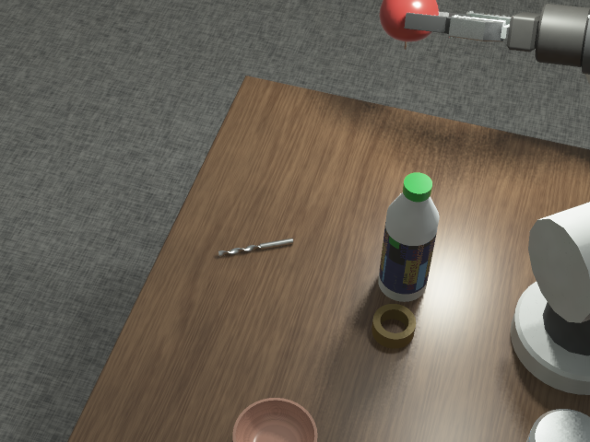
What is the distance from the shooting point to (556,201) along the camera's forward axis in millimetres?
1317

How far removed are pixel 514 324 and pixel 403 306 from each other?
4.90 inches

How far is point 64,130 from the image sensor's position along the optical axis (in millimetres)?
2241

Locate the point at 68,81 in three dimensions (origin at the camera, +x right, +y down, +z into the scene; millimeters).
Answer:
(-503, -310, 2339)

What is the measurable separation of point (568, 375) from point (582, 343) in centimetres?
3.7

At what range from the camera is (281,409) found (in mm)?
1102

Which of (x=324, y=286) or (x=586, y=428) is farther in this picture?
(x=324, y=286)

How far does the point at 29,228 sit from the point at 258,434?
1.103 meters

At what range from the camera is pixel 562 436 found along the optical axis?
3.222 ft

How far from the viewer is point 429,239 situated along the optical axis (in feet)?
3.726

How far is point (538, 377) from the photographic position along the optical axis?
1.143 m

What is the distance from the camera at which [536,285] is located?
1.188 meters

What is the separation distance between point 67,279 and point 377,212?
2.877 feet

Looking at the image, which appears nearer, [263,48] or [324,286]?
[324,286]

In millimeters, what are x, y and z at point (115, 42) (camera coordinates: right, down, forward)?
(-413, -411, 2426)

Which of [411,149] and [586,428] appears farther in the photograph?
[411,149]

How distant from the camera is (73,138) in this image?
222.6cm

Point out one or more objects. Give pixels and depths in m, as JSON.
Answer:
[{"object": "bottle", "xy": [408, 240], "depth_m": 1.128}]
